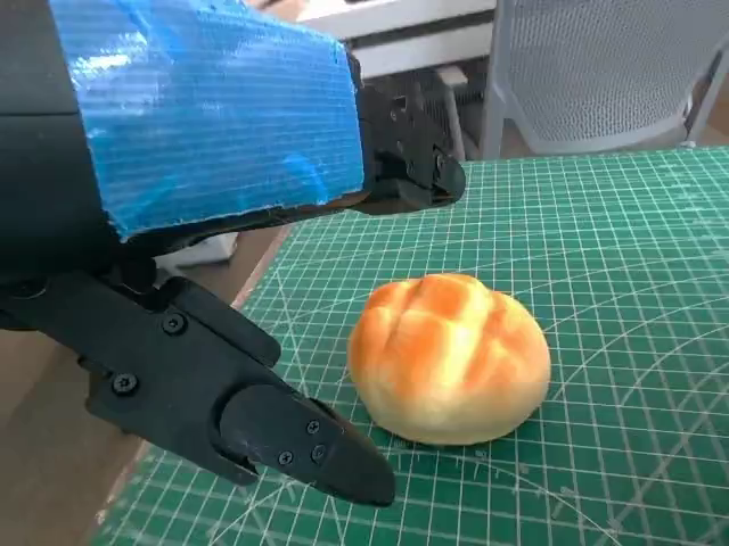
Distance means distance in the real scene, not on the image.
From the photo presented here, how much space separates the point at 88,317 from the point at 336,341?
0.532 ft

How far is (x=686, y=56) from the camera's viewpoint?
777 mm

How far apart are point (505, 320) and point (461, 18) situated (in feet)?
2.870

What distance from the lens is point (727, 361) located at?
0.178 meters

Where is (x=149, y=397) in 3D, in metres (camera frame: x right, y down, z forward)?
(-0.036, 0.021, 0.075)

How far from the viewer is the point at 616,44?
2.471 feet

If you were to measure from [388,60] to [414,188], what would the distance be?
905 mm

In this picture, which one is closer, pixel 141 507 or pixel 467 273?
pixel 141 507

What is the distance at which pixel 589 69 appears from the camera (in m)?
0.780

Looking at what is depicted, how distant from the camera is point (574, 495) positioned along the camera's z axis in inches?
5.87

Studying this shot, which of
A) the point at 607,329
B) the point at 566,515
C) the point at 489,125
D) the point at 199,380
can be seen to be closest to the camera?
the point at 199,380

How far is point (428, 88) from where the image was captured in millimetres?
982

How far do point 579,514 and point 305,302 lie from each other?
0.165 metres

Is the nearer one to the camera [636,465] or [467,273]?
[636,465]

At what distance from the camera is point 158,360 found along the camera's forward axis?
7.6cm

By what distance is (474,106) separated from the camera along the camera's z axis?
87.4 cm

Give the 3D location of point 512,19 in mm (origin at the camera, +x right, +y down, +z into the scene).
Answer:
(245, -421, 727)

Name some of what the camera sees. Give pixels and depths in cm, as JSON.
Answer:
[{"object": "bun", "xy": [449, 354], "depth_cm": 15.4}]
